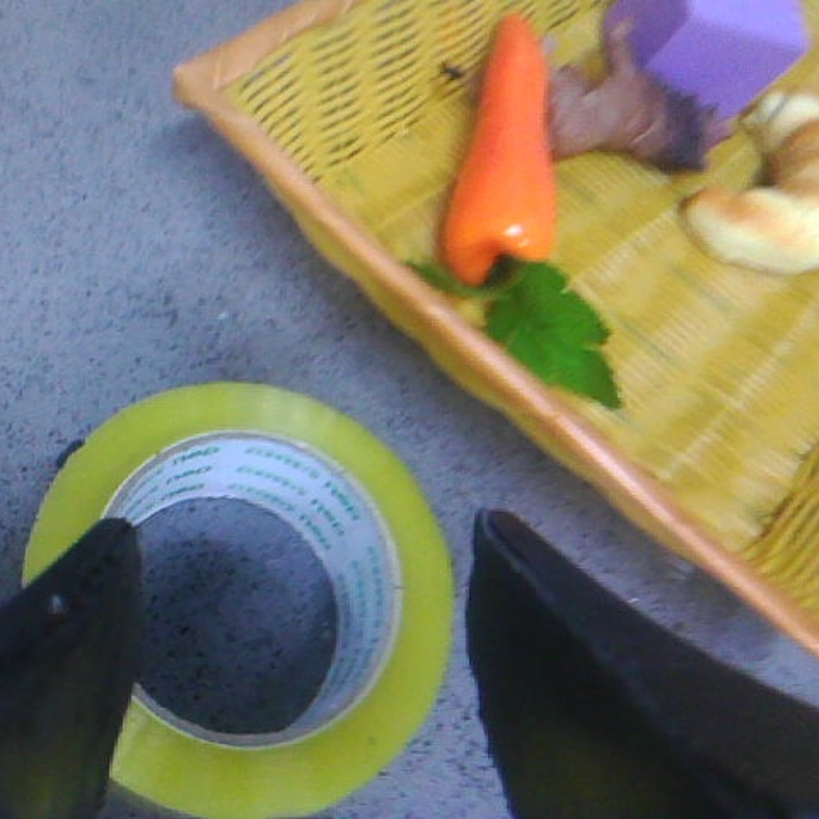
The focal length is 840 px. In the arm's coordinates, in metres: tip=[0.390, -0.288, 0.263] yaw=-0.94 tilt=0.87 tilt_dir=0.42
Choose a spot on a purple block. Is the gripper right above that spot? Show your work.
Purple block: pixel (703, 45)
Spot straight below the gripper: (182, 702)
Error right in the image ~ 0.203 m
Error up in the image ~ 0.279 m
Image right, in the arm's axes = (cos(yaw), sin(yaw)) = (cos(-0.94), sin(-0.94)) = (0.590, -0.808)
Image up, in the arm's axes = (-sin(yaw), cos(yaw)) = (0.808, 0.590)
Move = error right * image right + error up * image up = 0.203 * (0.590, -0.808) + 0.279 * (0.808, 0.590) = (0.345, 0.001) m
New position = tip + move = (0.390, -0.288) + (0.345, 0.001) = (0.735, -0.287) m
Length of the move = sqrt(0.345**2 + 0.001**2) = 0.345 m
Lined up (within 0.02 m)? 0.345 >= 0.02, so no
